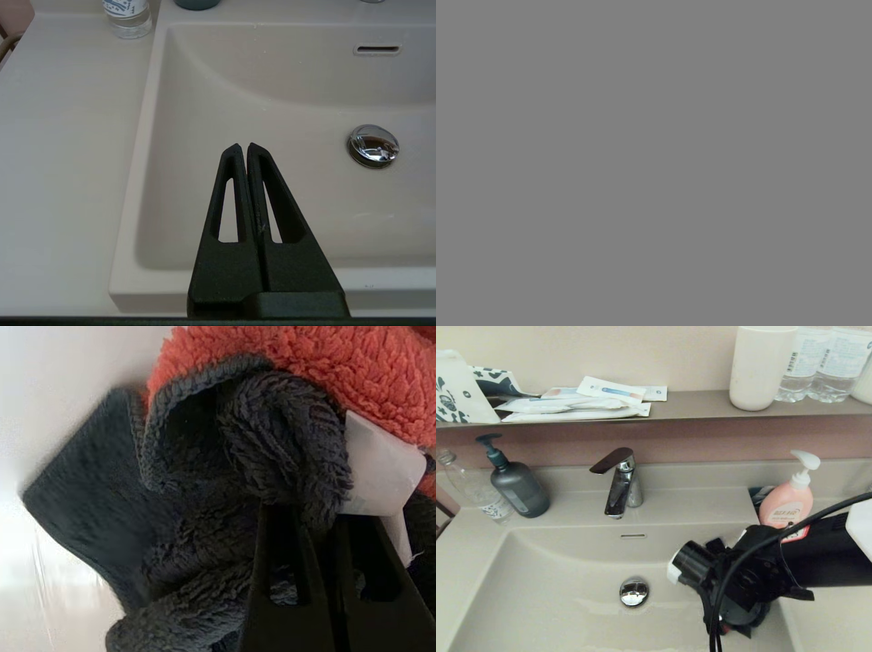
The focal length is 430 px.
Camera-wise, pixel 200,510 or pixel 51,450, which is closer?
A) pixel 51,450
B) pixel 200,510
B
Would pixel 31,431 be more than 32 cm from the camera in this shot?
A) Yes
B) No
B
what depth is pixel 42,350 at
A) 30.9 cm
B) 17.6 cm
B
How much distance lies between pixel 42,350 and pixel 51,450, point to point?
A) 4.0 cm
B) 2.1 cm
A
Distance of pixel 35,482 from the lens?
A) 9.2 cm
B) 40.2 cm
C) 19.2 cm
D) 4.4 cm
C
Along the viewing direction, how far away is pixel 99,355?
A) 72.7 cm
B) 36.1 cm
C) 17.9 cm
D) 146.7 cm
C
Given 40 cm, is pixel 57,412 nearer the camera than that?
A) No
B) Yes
B
